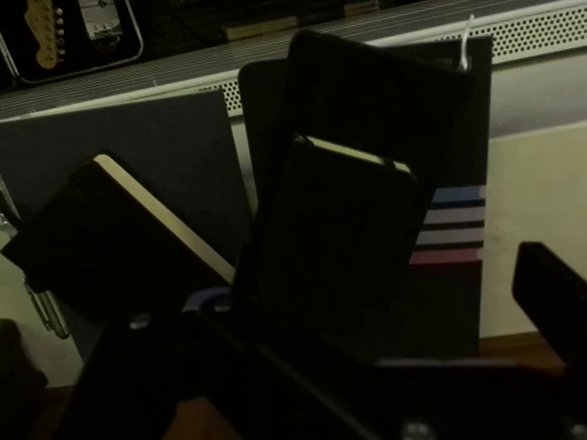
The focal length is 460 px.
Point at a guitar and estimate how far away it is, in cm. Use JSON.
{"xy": [42, 14], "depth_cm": 116.3}
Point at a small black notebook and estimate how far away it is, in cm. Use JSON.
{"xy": [346, 214], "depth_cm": 24.0}
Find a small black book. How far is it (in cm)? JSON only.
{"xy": [107, 249], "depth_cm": 27.6}
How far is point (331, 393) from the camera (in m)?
0.080
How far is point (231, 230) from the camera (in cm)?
28.8
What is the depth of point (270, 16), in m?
1.173
